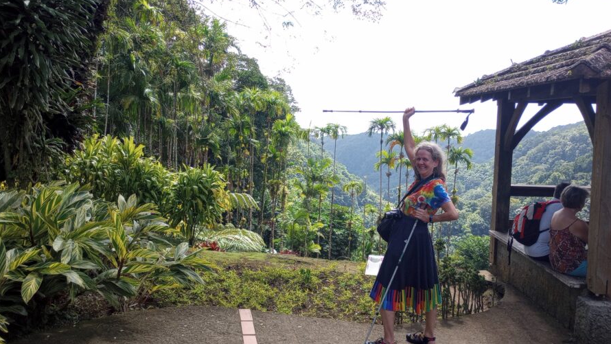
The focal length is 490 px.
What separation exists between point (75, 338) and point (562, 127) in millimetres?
57331

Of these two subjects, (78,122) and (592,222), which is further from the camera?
(78,122)

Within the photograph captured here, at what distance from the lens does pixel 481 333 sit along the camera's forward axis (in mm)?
4641

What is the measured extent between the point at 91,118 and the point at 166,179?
6.43 ft

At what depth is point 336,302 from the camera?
5345 mm

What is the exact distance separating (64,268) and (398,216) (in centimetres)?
245

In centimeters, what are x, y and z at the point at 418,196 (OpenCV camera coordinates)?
(86, 18, 374)

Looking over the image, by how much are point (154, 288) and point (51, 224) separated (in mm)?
1171

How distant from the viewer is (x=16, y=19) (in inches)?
169

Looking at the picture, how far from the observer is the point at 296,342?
4.05 metres

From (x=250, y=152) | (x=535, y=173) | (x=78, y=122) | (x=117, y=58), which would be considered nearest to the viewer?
(x=78, y=122)

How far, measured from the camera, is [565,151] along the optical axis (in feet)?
134

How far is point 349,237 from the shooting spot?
86.6 ft

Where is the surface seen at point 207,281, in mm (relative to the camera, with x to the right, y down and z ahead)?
(-1118, 1247, 5627)

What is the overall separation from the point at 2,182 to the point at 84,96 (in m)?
1.62

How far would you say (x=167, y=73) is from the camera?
49.7 feet

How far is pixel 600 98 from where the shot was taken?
14.2 feet

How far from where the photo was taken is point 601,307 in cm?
430

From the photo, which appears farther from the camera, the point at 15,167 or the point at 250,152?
the point at 250,152

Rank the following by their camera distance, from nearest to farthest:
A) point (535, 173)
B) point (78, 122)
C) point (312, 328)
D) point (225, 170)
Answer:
point (312, 328), point (78, 122), point (225, 170), point (535, 173)

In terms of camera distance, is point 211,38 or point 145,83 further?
point 145,83

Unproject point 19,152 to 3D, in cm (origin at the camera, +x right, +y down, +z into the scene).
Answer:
(-284, -19, 488)

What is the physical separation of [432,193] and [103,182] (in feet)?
15.7
